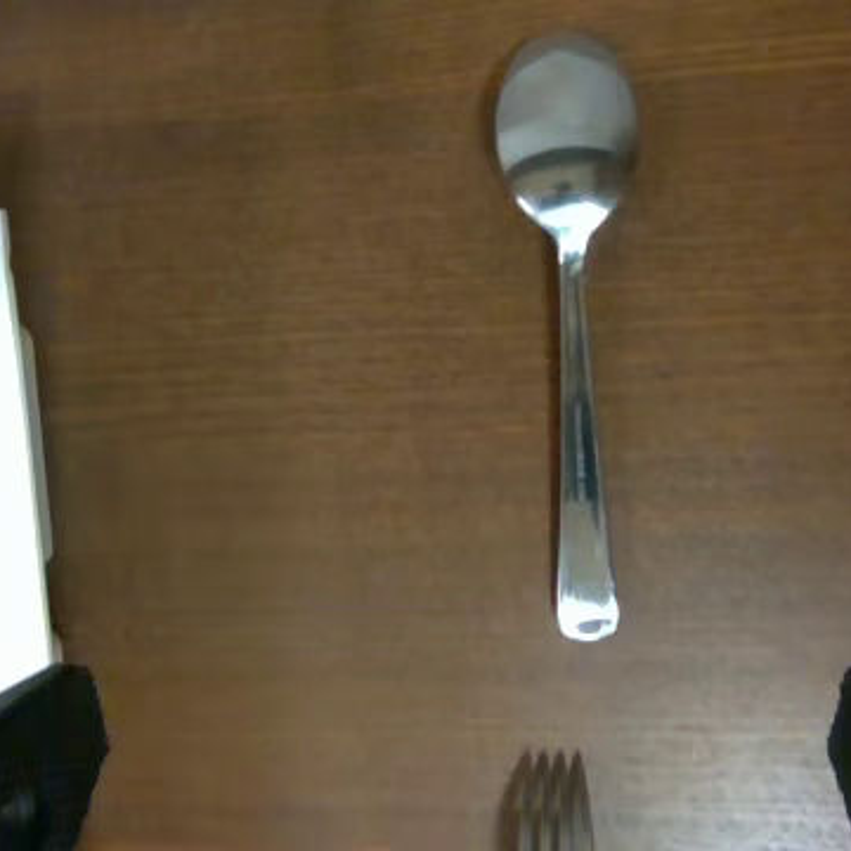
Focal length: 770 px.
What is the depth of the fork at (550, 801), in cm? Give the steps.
Real size ≈ 2.4 cm
Opposite edges: (514, 801), (587, 801)
Size in the image = 587 - 514 = 73 px
Distance = focal length * real size / size in the image = 770 * 2.4 / 73 = 25.3 cm
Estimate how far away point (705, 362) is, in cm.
23.9
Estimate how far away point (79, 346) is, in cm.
25.3
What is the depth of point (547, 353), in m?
0.242
